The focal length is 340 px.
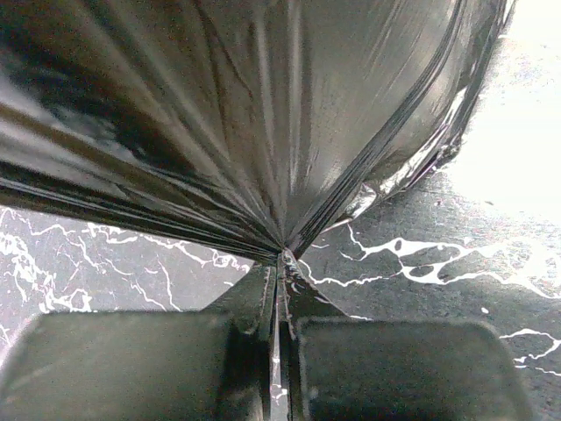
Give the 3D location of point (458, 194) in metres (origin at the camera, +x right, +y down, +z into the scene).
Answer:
(0.101, -0.011, 0.195)

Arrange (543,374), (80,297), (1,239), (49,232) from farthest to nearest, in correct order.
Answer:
(1,239), (49,232), (80,297), (543,374)

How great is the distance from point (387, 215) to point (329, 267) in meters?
0.051

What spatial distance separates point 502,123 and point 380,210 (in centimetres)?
8.2

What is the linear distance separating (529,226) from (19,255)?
0.519 meters

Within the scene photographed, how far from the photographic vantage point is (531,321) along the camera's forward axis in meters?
0.176

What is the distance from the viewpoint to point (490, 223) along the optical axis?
18.7 cm

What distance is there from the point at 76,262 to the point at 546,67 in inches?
16.71

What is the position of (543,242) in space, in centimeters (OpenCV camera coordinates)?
(13.6, 1.5, 17.5)

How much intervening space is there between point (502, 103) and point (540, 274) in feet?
0.309

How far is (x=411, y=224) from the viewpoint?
0.677 ft

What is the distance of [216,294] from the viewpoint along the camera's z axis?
272 millimetres

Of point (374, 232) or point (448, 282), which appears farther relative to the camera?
point (374, 232)

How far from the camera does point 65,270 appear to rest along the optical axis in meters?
0.373

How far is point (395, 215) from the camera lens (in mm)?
211

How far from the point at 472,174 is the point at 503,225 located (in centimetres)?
3.2

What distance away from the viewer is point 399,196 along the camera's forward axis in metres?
0.210

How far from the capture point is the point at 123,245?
0.329 metres

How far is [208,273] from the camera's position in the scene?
278 mm

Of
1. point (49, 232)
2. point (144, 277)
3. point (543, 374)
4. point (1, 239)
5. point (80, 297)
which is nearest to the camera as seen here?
point (543, 374)

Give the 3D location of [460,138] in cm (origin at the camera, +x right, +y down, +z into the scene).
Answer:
(10.3, -4.3, 19.5)

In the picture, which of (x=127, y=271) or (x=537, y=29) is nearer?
(x=537, y=29)

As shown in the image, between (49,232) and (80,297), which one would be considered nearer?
(80,297)
